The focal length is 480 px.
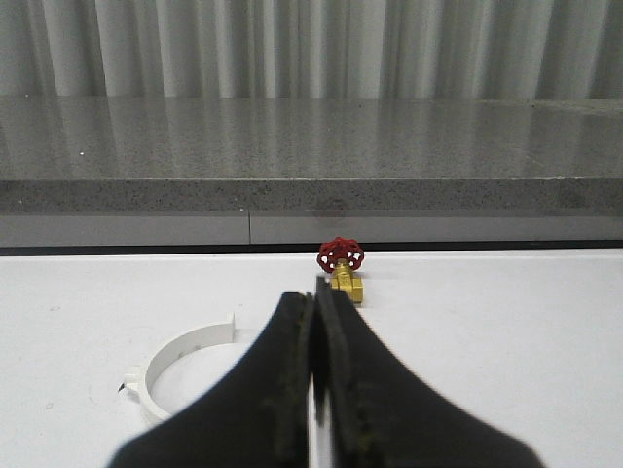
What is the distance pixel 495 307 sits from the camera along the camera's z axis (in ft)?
1.577

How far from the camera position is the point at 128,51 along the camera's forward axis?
1049 mm

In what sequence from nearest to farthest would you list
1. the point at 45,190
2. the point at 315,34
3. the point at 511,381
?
1. the point at 511,381
2. the point at 45,190
3. the point at 315,34

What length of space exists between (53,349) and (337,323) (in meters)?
0.409

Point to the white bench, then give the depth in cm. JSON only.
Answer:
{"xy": [507, 331], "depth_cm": 44.6}

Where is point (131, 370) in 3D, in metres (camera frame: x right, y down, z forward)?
(-0.149, 0.130, 0.398)

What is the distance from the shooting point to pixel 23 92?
108.7 centimetres

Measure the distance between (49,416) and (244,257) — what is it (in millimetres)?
272

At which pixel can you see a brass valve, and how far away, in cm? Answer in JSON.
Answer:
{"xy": [341, 269], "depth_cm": 50.4}

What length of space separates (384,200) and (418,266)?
0.283 ft

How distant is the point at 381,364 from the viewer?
3.32 inches

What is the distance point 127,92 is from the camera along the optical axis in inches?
42.42

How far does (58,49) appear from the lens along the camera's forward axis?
103.4cm

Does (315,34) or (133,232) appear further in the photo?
(315,34)

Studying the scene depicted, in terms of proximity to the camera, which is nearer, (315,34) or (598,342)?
(598,342)

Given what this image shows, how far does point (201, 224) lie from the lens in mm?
586

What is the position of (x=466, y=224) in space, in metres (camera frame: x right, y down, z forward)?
(0.194, 0.015, 0.600)

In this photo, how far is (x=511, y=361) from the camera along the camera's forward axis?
16.02 inches

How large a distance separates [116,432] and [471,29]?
101.1 cm
